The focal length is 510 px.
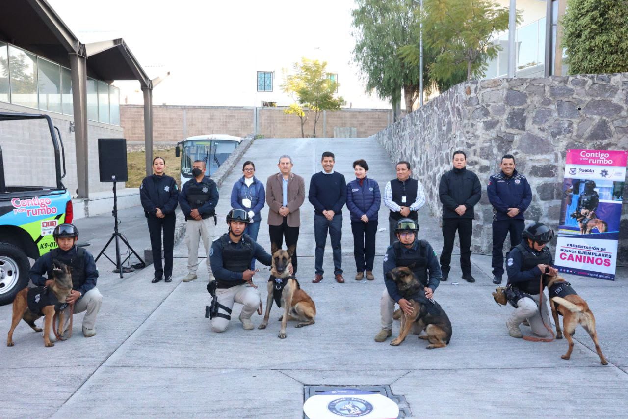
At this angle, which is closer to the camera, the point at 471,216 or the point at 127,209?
the point at 471,216

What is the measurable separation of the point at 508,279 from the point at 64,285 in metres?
4.64

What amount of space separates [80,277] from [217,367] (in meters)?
1.94

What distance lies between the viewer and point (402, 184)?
7.82 meters

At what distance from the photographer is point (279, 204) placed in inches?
310

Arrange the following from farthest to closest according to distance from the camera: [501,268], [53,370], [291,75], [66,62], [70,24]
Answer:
[291,75] > [66,62] > [70,24] > [501,268] > [53,370]

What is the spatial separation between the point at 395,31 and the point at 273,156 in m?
14.4

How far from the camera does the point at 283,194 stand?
8000mm

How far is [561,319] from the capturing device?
6.35 meters

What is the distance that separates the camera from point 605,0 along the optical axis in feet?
34.5

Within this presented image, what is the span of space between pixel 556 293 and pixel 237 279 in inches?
130

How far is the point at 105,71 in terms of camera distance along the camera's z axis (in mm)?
22594

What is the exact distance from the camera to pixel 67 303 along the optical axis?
527 centimetres

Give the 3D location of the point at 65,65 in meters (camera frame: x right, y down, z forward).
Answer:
(-9.50, -5.49, 19.38)

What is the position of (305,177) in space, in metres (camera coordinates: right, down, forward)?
(-0.26, -0.96, 15.27)

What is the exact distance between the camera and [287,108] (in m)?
40.2

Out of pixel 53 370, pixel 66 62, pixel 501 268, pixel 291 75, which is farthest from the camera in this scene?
pixel 291 75

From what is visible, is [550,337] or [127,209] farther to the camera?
[127,209]

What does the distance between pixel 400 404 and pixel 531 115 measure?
6.63 metres

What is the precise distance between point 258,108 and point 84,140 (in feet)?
79.5

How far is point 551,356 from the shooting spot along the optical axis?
498cm

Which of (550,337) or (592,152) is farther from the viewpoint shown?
(592,152)

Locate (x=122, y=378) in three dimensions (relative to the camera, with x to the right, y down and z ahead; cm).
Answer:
(-169, 149, 449)
